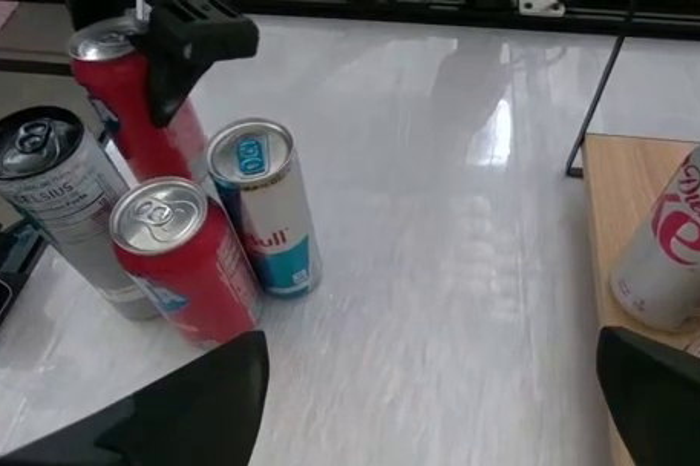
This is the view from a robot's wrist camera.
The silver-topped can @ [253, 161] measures 4.7 centimeters across.
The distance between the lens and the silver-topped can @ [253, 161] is 28.3 centimeters.
